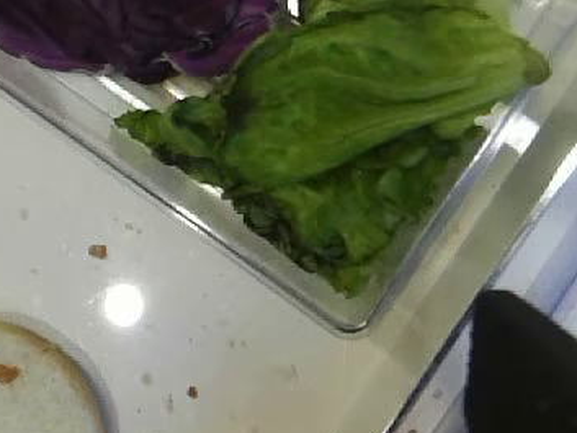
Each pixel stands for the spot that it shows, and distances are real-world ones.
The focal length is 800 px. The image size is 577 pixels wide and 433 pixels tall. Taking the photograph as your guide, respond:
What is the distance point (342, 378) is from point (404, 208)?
0.073 meters

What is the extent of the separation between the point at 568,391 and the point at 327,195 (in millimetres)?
163

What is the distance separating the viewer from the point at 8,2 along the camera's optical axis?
27.1 cm

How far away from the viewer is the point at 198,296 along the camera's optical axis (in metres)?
0.291

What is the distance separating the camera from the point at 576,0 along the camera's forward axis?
26.9cm

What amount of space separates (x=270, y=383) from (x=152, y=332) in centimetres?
4.6

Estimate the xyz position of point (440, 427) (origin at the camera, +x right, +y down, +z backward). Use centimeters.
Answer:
(5.1, 7.0, -28.6)

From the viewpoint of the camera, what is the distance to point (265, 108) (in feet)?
0.837

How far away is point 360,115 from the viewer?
0.789 feet

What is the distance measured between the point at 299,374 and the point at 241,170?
0.261ft

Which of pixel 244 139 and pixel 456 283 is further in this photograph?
pixel 456 283

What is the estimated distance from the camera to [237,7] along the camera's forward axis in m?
0.246

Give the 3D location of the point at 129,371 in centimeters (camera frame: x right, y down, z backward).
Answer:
(-5.8, 5.7, -29.7)

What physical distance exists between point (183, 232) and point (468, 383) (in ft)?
0.583

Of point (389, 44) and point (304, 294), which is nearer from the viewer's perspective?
point (389, 44)

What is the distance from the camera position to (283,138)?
25.3 centimetres

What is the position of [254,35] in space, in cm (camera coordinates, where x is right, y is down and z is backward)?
(-1.1, -5.8, -25.0)

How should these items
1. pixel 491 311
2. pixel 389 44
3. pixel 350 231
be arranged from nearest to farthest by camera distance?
pixel 491 311 < pixel 389 44 < pixel 350 231

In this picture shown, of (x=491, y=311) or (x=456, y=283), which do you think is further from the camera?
(x=456, y=283)

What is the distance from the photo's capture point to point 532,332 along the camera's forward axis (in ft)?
0.349

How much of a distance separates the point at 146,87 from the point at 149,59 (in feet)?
0.093

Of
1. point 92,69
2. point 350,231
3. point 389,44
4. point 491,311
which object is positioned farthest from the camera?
point 92,69

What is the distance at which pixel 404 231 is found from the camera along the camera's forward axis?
0.854 feet
